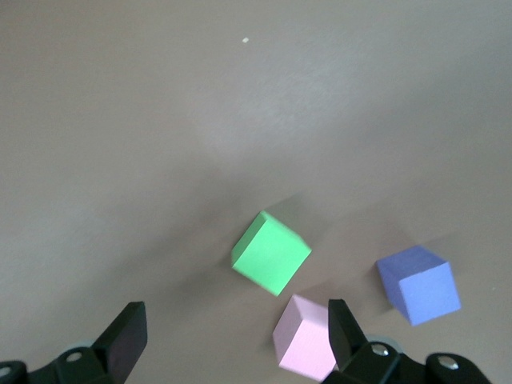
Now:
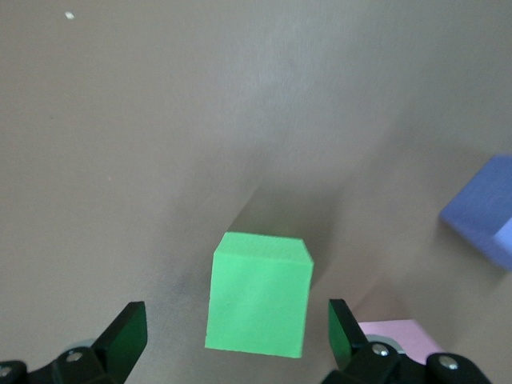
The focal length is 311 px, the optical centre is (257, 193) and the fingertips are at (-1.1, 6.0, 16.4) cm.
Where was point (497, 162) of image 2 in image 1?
[417, 248]
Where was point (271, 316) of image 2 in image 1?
[276, 267]
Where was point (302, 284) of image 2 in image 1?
[299, 258]
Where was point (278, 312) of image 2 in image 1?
[280, 266]
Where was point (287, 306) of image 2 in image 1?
[286, 266]
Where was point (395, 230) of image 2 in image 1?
[350, 258]
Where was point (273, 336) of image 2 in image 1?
[271, 277]
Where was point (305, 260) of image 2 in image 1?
[306, 247]
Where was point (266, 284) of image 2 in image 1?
[282, 250]
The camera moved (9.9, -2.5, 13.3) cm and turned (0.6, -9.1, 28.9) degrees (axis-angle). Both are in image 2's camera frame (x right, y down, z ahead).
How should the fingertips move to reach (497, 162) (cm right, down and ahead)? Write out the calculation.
Same point in image 1: (417, 248)
Lens distortion: small, but the point shifts too little to triangulate reliably
Estimated depth ≈ 22.2 cm
Right of the camera ≈ 17.3 cm
Down from the camera ≈ -2.3 cm
Offset = (right, down, depth) - fingertips = (17.3, -2.3, 22.2) - (-1.1, 6.0, 16.4) = (18.4, -8.3, 5.8) cm
Between the fingers? no
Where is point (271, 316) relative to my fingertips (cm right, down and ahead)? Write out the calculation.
Same point in image 1: (276, 267)
Lens distortion: small
Corrected for the turn = (276, 267) rotated by (-0.6, 9.1, -28.9) degrees = (360, 241)
Shift in x = 360 - 271 = 89 px
Pixels from centre = 360 - 257 = 103 px
Depth = (focal length × move right - pixels from centre × move ahead) / shift = (311 × 9.9 - 103 × 13.3) / 89 = (3078.9 - 1369.9) / 89 = 1709 / 89 = 19.2 cm
Right of the camera = (x - centre x) × depth / focal length = (271 - 257) × 19.2 / 311 = 0.9 cm
Down from the camera = (y - centre y) × depth / focal length = (316 - 193) × 19.2 / 311 = 7.6 cm
Offset = (right, down, depth) - fingertips = (0.9, 7.6, 19.2) - (-1.1, 6.0, 16.4) = (2.0, 1.6, 2.8) cm
Between the fingers? no
